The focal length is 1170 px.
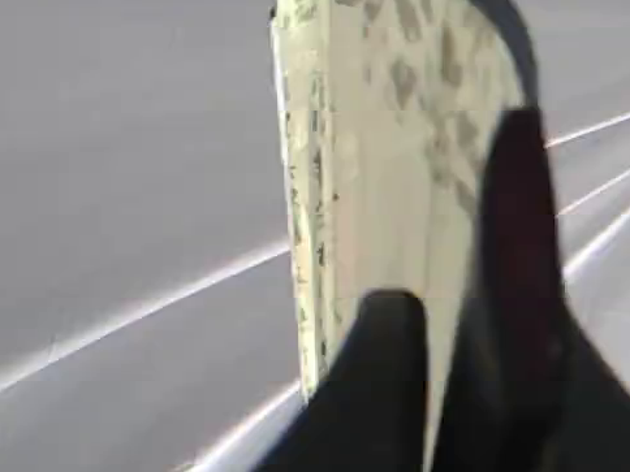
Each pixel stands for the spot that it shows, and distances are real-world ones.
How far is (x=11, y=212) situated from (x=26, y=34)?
8.81 inches

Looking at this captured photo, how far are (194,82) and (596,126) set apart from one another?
49.8cm

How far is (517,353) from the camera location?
0.322ft

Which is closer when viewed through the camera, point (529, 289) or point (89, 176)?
point (529, 289)

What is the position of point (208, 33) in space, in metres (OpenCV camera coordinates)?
(-0.122, -0.232, 1.347)

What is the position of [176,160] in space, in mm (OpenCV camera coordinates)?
(-163, -90, 1414)

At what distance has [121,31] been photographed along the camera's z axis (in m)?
1.331

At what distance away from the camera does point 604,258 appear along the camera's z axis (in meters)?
1.570

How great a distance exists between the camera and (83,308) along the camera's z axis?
59.24 inches

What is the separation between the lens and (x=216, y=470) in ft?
5.616

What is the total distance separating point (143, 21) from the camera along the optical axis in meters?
1.330

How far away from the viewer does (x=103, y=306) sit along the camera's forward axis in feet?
4.940

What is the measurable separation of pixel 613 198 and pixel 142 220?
0.600m

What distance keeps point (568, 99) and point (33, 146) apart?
2.080 feet

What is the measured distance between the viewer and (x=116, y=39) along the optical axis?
4.378 ft

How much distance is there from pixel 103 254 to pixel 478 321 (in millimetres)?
1390

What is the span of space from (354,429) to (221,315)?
4.790ft

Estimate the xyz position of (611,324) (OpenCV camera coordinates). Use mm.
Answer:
(418, 126, 1651)

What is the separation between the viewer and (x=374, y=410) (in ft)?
0.303

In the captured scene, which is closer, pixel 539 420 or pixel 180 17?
pixel 539 420
